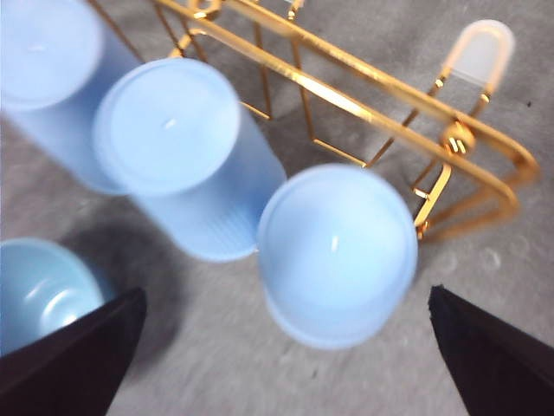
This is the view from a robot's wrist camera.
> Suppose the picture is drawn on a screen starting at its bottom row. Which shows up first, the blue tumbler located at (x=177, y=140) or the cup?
The cup
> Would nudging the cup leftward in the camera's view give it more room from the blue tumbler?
No
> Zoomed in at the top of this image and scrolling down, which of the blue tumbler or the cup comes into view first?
The blue tumbler
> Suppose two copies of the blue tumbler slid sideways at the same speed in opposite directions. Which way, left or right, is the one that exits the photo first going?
Left
